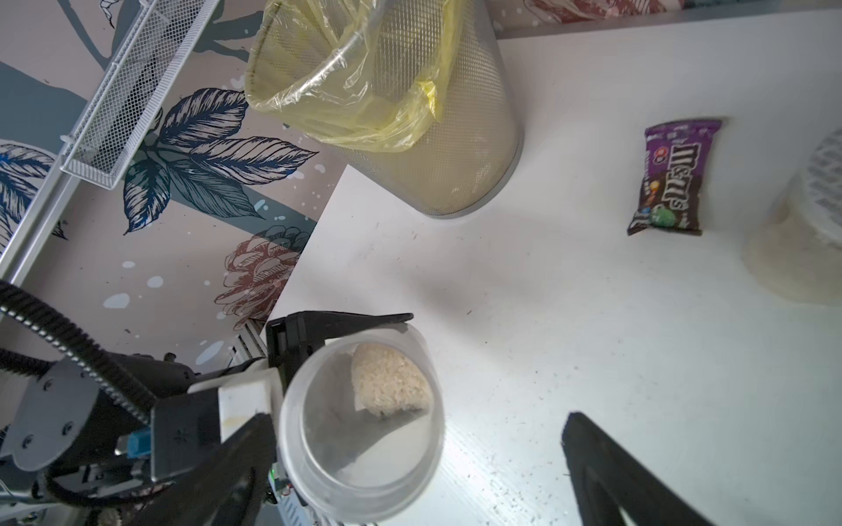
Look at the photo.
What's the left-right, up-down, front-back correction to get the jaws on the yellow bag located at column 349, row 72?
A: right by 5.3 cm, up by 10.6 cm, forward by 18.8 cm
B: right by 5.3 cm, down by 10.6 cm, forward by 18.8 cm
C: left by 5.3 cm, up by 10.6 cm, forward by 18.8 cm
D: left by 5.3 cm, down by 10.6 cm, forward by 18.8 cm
C: left by 5.3 cm, up by 10.6 cm, forward by 18.8 cm
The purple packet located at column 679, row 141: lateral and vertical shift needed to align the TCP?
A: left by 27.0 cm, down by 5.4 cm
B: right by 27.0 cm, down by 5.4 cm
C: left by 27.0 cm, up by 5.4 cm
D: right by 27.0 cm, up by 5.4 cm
D: right by 27.0 cm, up by 5.4 cm
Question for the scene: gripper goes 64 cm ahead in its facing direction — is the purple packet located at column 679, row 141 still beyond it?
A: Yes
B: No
B: No
